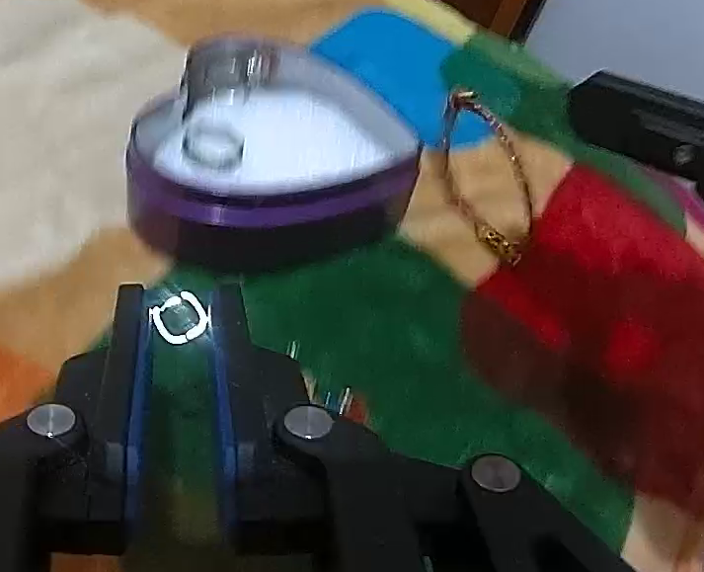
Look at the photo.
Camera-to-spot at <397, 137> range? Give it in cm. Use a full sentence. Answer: The distance between the camera and the spot at <397, 137> comes out to 21.4 cm.
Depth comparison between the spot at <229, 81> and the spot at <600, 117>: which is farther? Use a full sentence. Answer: In terms of distance to the camera, between the spot at <229, 81> and the spot at <600, 117> the larger belongs to the spot at <229, 81>.
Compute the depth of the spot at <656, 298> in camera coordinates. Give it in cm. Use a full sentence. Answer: Looking through the camera, the spot at <656, 298> is about 24.5 cm away.
